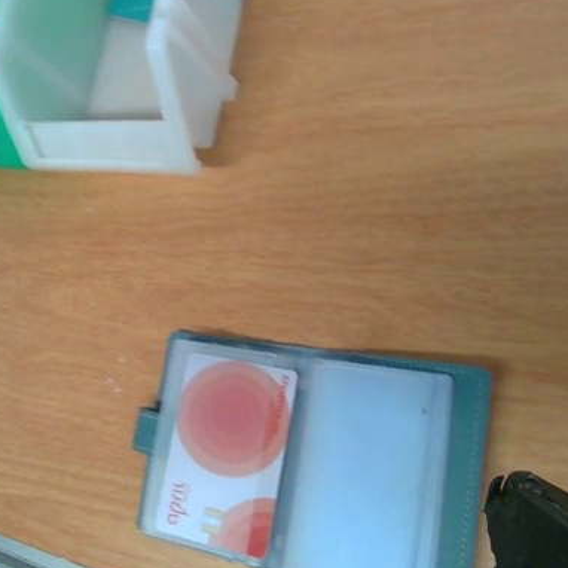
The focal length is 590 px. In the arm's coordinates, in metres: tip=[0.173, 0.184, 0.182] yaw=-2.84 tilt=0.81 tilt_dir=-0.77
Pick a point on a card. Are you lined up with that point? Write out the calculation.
Card: pixel (235, 408)
Going straight down, the gripper lands at: (401, 465)
Error right in the image ~ -0.073 m
Error up in the image ~ 0.025 m
Image right, in the arm's axes = (cos(yaw), sin(yaw)) = (cos(-2.84), sin(-2.84)) = (-0.955, -0.297)
Image up, in the arm's axes = (-sin(yaw), cos(yaw)) = (0.297, -0.955)
Move = error right * image right + error up * image up = -0.073 * (-0.955, -0.297) + 0.025 * (0.297, -0.955) = (0.077, -0.002) m
Goal = tip + move = (0.173, 0.184) + (0.077, -0.002) = (0.250, 0.182) m
Distance to move = sqrt(0.077**2 + (-0.002)**2) = 0.077 m
Lined up (within 0.02 m)? 0.077 >= 0.02, so no
